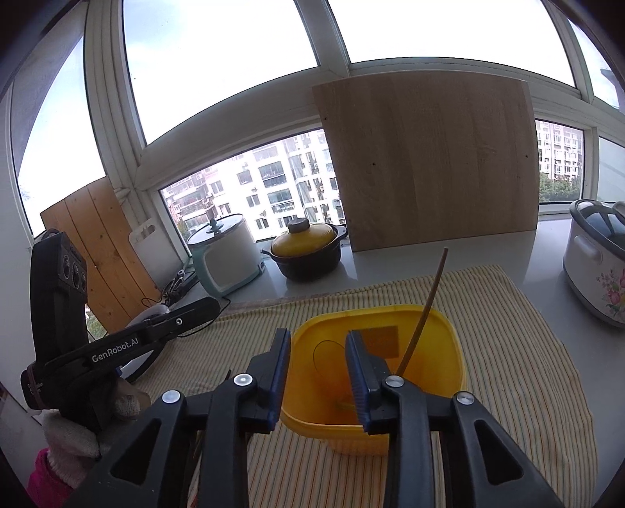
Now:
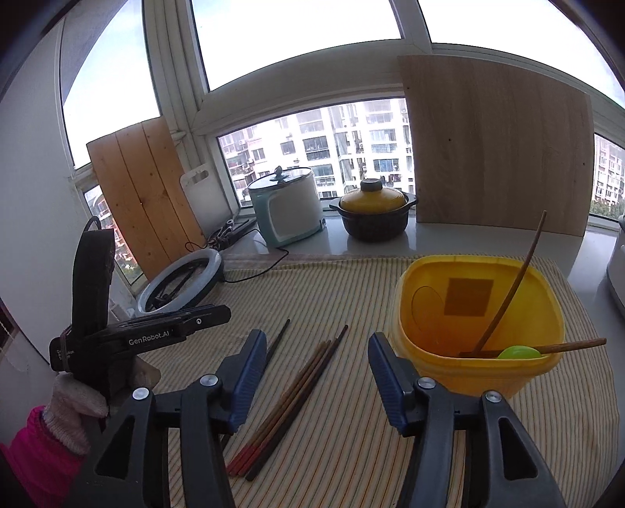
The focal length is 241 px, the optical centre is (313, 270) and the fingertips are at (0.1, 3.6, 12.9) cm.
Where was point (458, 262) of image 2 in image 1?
[352, 316]
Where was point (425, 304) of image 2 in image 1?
[329, 356]
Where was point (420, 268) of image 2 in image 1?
[314, 327]
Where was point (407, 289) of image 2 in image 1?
[300, 349]
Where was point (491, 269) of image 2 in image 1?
[391, 317]
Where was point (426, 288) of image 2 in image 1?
[327, 342]
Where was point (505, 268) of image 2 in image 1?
[406, 314]
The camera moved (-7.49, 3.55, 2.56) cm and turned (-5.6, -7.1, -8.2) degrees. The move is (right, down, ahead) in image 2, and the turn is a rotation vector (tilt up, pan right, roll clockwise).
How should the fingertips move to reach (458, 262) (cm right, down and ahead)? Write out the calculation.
Same point in image 1: (352, 316)
Lens distortion: too large to triangulate
Estimated depth ≈ 19.3 cm
Right of the camera ≈ 13.3 cm
Down from the camera ≈ -0.8 cm
Offset = (right, down, depth) - fingertips = (13.3, -0.8, 19.3) - (0.1, 3.6, 12.9) = (13.2, -4.4, 6.4) cm
Would closing now pinch that exact spot? no
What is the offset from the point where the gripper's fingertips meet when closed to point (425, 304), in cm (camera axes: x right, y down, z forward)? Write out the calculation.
Same point in image 1: (329, 356)
Lens distortion: too large to triangulate
Estimated depth ≈ 22.0 cm
Right of the camera ≈ 11.2 cm
Down from the camera ≈ 3.4 cm
Offset = (right, down, depth) - fingertips = (11.2, 3.4, 22.0) - (0.1, 3.6, 12.9) = (11.1, -0.2, 9.1) cm
Would closing now pinch that exact spot? no
